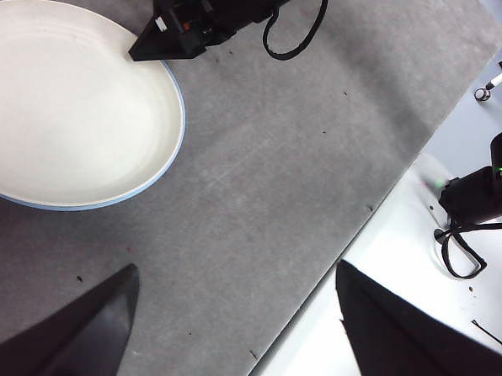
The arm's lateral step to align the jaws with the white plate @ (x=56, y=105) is 16.0 cm to the left.
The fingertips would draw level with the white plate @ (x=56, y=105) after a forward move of 23.1 cm.
